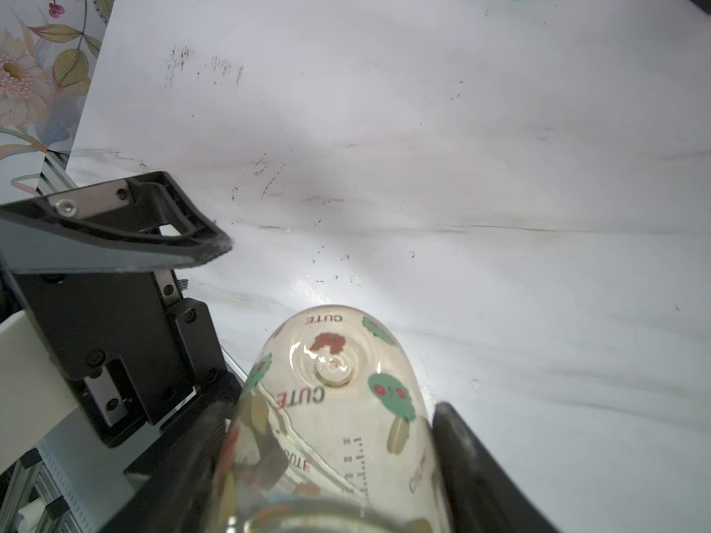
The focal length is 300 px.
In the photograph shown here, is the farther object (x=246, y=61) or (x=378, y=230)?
(x=246, y=61)

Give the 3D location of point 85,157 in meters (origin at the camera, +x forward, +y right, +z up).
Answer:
(0.438, -0.442, 0.166)

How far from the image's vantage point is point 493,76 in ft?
0.84

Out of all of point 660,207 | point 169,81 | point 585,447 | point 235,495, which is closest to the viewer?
point 235,495

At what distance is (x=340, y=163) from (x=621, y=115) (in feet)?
0.73

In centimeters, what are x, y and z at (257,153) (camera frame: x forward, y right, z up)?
(33.5, -11.6, 12.4)

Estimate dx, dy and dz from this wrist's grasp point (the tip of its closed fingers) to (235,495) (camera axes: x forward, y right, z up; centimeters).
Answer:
(-2.8, -1.9, -0.2)

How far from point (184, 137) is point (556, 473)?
512mm

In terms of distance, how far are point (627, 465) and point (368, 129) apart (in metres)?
0.33

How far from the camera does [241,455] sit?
74mm

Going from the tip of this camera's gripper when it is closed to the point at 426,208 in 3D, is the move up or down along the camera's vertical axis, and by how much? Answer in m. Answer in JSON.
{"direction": "up", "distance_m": 0.098}

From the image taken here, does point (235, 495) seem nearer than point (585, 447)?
Yes

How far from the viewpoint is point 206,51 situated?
347 millimetres

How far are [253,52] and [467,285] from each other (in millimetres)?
331

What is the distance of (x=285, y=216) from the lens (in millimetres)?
330

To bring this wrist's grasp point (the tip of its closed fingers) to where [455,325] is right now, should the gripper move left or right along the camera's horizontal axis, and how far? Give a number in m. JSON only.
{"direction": "right", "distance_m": 0.098}

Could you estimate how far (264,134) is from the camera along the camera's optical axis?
0.33 m

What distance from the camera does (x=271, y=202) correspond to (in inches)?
13.16

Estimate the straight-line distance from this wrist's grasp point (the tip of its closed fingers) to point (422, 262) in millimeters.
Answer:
210

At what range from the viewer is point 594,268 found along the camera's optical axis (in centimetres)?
24.9

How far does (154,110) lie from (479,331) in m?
0.48

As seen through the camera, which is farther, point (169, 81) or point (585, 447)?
point (169, 81)

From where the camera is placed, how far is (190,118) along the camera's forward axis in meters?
0.36

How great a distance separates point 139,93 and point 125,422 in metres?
0.44

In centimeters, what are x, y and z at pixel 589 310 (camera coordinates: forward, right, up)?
(25.2, 17.9, -3.1)

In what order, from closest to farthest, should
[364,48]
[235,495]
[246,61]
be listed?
[235,495] → [364,48] → [246,61]

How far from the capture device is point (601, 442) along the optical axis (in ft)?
0.85
